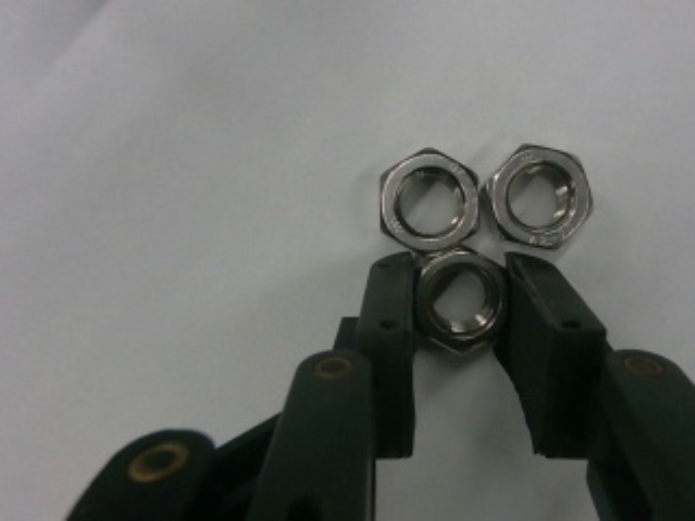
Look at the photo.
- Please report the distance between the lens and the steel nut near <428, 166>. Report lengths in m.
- 0.097 m
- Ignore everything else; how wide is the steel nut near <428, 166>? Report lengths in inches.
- 0.8 in
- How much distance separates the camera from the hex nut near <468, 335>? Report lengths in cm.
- 9.2 cm
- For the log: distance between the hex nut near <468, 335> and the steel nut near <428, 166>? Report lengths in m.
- 0.035 m
